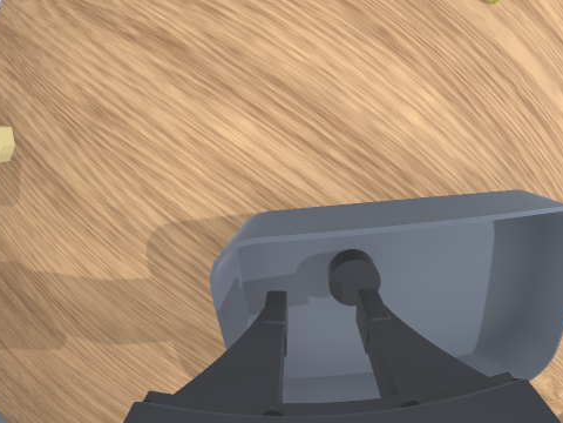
What distance is there between the nut near <4, 143> and the surface at <1, 313>? No need to be exact. Tell me briefly. -> Straight line: 19 cm.
How far is the tray near <426, 280> from where the picture was taken? No need to be exact. Answer in a sentence. -> It's roughly 15 cm from the lens.
how far between the cap near <351, 275> and the tray near <426, 280>
No need to be exact. Answer in a sentence. -> The distance is about 5 cm.
is the surface at <296, 126> nearer to camera compared to the surface at <43, 297>
Yes or no? -> yes
From where this photo was taken, how far away is the nut near <4, 143>? No need to be exact. Tell me briefly. -> About 15 cm.
Need to know the nearer one: the surface at <81, 319> or the surface at <470, 74>. Tell me briefly. -> The surface at <470, 74>, by the look of it.
Guess how far the cap near <351, 275> is from the lens. No need to be exact. Tell me briefly. -> Close to 14 cm.
Which one's nearer, the surface at <452, 263> or the surface at <53, 410>? Tell me briefly. -> The surface at <452, 263>, it seems.
